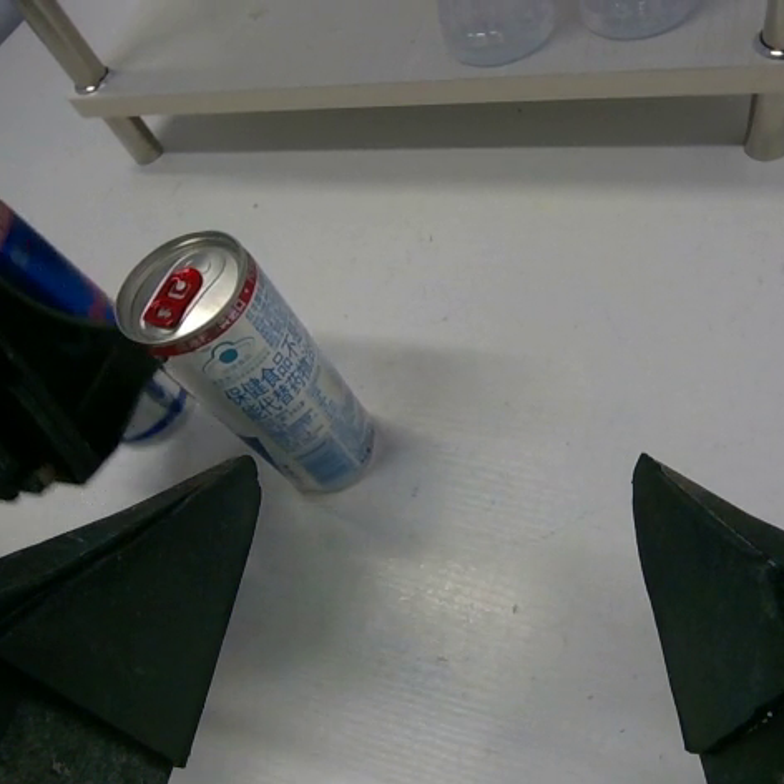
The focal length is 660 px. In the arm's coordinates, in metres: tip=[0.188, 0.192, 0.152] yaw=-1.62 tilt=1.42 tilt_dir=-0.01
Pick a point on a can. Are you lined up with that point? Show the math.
Can: pixel (198, 299)
Where the gripper would land if lowered vertically: (547, 619)
Gap right in the image ≈ -0.096 m
Gap up in the image ≈ 0.082 m
Image right, in the arm's axes = (cos(yaw), sin(yaw)) = (cos(-1.62), sin(-1.62)) = (-0.049, -0.999)
Image up, in the arm's axes = (-sin(yaw), cos(yaw)) = (0.999, -0.049)
Move = gap right · image right + gap up · image up = -0.096 · (-0.049, -0.999) + 0.082 · (0.999, -0.049) = (0.087, 0.092) m
Goal = tip + move = (0.188, 0.192) + (0.087, 0.092) = (0.275, 0.284) m
Distance to move = √(0.087² + 0.092²) = 0.127 m
Lined up (within 0.02 m)? 0.127 ≥ 0.02, so no
